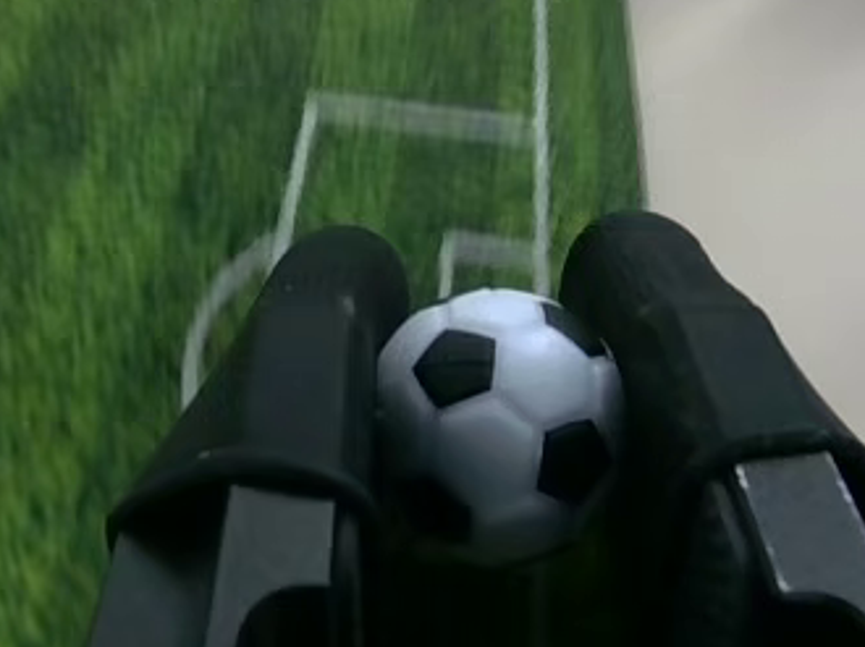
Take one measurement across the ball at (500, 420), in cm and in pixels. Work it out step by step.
Physical size ≈ 2.2 cm
Opposite edges: (500, 292), (500, 564)
Apparent size = 564 - 292 = 272 px
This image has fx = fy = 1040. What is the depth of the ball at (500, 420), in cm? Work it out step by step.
Distance = focal length * physical size / apparent size = 1040 * 2.2 / 272 = 8.4 cm
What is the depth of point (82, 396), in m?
0.103
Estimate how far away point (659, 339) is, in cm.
7.2
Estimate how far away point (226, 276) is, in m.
0.114
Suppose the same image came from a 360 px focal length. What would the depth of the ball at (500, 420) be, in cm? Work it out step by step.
Distance = focal length * physical size / apparent size = 360 * 2.2 / 272 = 2.9 cm
